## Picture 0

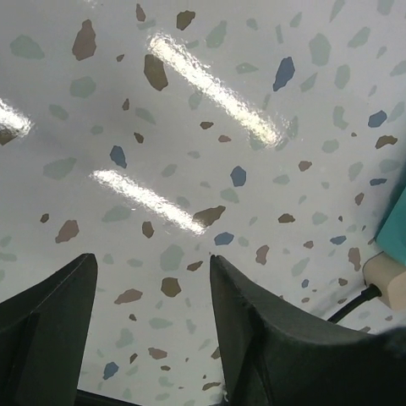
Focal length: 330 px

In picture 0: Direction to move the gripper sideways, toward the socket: right.
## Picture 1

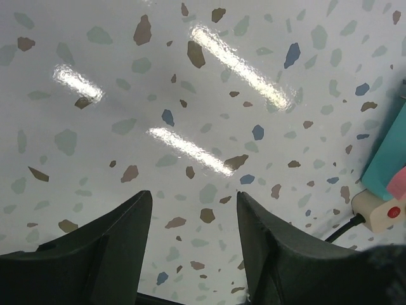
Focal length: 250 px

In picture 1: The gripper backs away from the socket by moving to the left.
